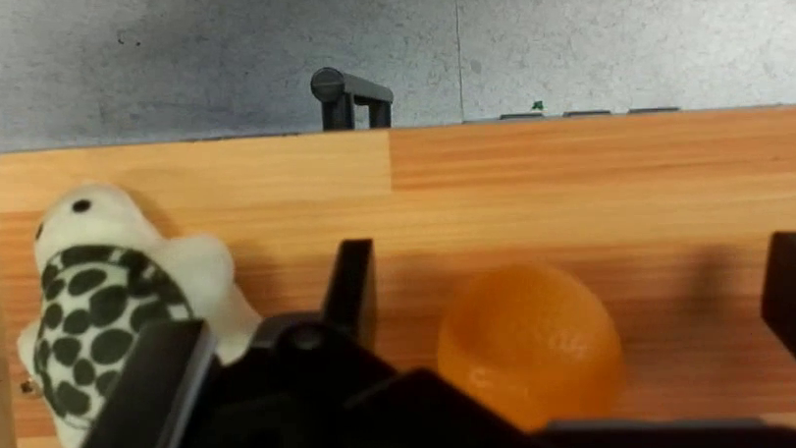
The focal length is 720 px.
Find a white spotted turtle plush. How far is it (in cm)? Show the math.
Location: (124, 278)
Opposite edges: (19, 352), (217, 239)
Span in the image = √((217 − 19)² + (352 − 239)²) = 228 px
Actual span ≈ 5.7 cm
Depth = focal length × actual span / span in the image = 720 × 5.7 / 228 = 18.0 cm
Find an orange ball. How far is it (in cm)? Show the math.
Location: (529, 352)
Opposite edges: (459, 295), (616, 397)
Span in the image = √((616 − 459)² + (397 − 295)²) = 187 px
Actual span ≈ 4.3 cm
Depth = focal length × actual span / span in the image = 720 × 4.3 / 187 = 16.6 cm
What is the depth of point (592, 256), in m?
0.186
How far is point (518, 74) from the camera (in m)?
0.795
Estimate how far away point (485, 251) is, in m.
0.188
